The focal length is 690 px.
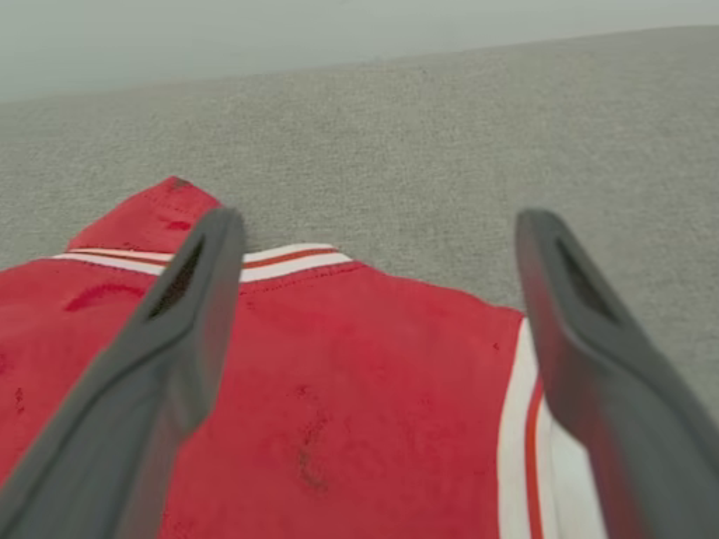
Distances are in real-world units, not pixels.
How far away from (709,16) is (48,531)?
2.260 ft

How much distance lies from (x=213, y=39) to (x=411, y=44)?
0.18 metres

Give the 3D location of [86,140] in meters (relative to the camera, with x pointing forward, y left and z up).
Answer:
(0.413, 0.167, 0.079)

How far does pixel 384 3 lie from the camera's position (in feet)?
1.94

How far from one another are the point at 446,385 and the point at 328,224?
4.46 inches

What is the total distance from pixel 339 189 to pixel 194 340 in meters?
0.26

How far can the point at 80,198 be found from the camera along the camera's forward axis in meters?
0.37

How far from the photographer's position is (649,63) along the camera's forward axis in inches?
16.08

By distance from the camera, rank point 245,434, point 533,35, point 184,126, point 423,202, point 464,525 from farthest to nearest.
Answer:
point 533,35 → point 184,126 → point 423,202 → point 245,434 → point 464,525

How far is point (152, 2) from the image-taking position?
1.942 feet

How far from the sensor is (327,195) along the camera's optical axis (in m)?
0.34

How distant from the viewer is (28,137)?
1.398ft

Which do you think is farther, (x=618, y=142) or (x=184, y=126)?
(x=184, y=126)

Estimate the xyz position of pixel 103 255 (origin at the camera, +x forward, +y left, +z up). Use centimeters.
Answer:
(28.5, 10.6, 0.6)

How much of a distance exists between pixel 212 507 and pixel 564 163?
228 mm

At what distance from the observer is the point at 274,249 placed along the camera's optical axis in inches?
12.35

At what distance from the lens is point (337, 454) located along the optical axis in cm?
22.4

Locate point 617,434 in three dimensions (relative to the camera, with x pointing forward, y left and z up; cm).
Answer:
(7.6, -2.8, -1.8)

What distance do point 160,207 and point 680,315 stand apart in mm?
223

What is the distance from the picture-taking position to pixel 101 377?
0.08m

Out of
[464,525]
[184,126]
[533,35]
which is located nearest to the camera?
[464,525]

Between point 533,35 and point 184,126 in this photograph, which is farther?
point 533,35

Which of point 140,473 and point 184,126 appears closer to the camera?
point 140,473
